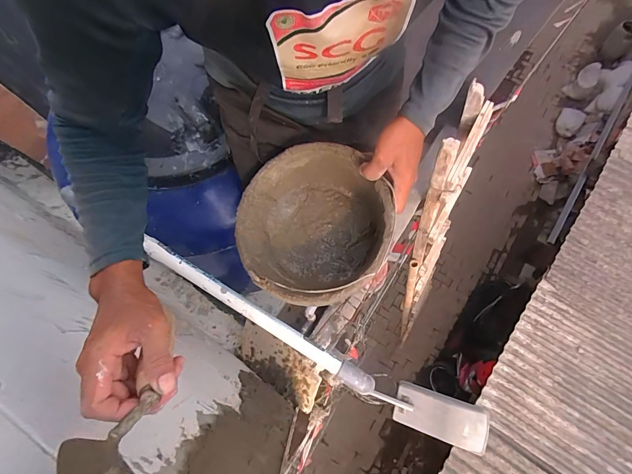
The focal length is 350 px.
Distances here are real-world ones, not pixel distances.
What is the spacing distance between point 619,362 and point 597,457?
52.4 centimetres

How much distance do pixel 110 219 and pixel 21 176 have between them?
143.2cm

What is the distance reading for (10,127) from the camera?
1165 mm

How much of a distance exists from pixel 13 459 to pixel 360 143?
63.4cm

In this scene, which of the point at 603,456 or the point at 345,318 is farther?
the point at 603,456

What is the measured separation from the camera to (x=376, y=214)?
0.60 meters

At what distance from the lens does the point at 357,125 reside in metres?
0.67

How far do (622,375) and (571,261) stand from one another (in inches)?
25.77

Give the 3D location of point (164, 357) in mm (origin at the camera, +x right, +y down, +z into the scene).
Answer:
(-145, 116, 331)

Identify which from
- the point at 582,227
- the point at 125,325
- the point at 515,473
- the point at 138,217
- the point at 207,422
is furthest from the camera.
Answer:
the point at 582,227

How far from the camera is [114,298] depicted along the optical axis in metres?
0.35

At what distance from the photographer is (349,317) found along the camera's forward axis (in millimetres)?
1300

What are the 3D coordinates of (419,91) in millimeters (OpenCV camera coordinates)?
(133, -187, 445)

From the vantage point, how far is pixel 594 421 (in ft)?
6.09

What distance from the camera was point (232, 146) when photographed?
0.65 m

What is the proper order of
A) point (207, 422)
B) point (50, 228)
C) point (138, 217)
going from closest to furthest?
point (138, 217) → point (207, 422) → point (50, 228)

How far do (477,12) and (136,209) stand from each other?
0.47 metres

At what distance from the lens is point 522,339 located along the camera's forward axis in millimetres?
2010

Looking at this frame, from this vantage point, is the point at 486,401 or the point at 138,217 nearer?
the point at 138,217

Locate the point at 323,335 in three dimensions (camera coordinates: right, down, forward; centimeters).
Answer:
(2.7, 36.3, 127.2)

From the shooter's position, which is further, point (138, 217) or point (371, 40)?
point (138, 217)

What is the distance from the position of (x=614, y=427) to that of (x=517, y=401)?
481 millimetres

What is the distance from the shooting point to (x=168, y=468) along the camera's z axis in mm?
391
